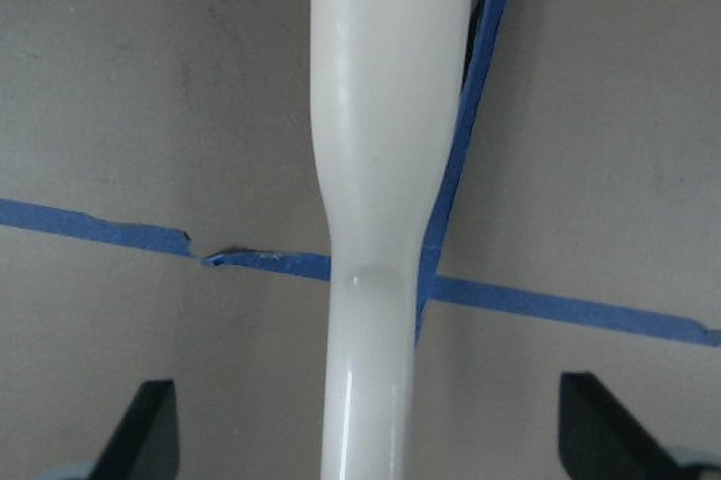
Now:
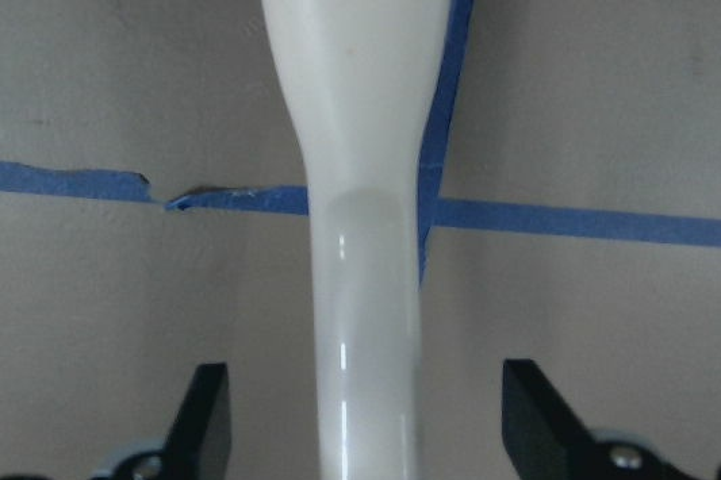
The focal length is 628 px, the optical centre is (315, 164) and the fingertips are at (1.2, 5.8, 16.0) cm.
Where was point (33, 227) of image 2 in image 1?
[86, 269]
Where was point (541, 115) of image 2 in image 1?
[527, 213]
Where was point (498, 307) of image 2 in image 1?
[481, 376]
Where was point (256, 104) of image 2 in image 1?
[288, 183]
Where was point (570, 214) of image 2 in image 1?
[547, 299]
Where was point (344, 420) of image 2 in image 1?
[343, 467]
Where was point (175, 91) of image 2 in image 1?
[223, 166]
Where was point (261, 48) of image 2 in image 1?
[299, 137]
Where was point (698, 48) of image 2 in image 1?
[661, 169]
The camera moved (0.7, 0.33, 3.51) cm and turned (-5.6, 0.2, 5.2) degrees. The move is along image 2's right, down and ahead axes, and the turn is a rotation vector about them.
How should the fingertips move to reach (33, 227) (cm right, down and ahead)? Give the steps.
Match in image 1: (86, 269)
Lens distortion: small
Without the rotation = (86, 269) rotated by (5.6, -0.2, -5.2) degrees = (94, 227)
Shift in x = 94 - 33 = 61 px
Pixels from centre = 94 - 315 = -221 px
Depth = (focal length * move right - pixels from centre * move ahead) / shift = (628 * 0.7 - (-221) * 3.51) / 61 = (439.6 - (-775.71)) / 61 = 1215.31 / 61 = 19.9 cm
Right of the camera = (x - centre x) * depth / focal length = (33 - 315) * 19.9 / 628 = -8.9 cm
Down from the camera = (y - centre y) * depth / focal length = (227 - 164) * 19.9 / 628 = 2.0 cm
From the fingertips = (right, down, depth) - fingertips = (-8.9, 2.0, 19.9) - (1.2, 5.8, 16.0) = (-10.1, -3.8, 3.9) cm
If I closed now, would that point be between the fingertips? no
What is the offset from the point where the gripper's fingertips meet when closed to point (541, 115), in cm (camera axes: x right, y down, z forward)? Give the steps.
Match in image 1: (527, 213)
Lens distortion: small
Without the rotation = (527, 213) rotated by (5.6, -0.2, -5.2) degrees = (525, 132)
Shift in y = 132 - 115 = 17 px
Pixels from centre = 132 - 164 = -32 px
Depth = (focal length * move down - pixels from centre * move ahead) / shift = (628 * 0.33 - (-32) * 3.51) / 17 = (207.24 - (-112.32)) / 17 = 319.56 / 17 = 18.8 cm
Right of the camera = (x - centre x) * depth / focal length = (541 - 315) * 18.8 / 628 = 6.8 cm
Down from the camera = (y - centre y) * depth / focal length = (115 - 164) * 18.8 / 628 = -1.5 cm
From the fingertips = (right, down, depth) - fingertips = (6.8, -1.5, 18.8) - (1.2, 5.8, 16.0) = (5.6, -7.3, 2.8) cm
If I closed now, would that point be between the fingertips? no
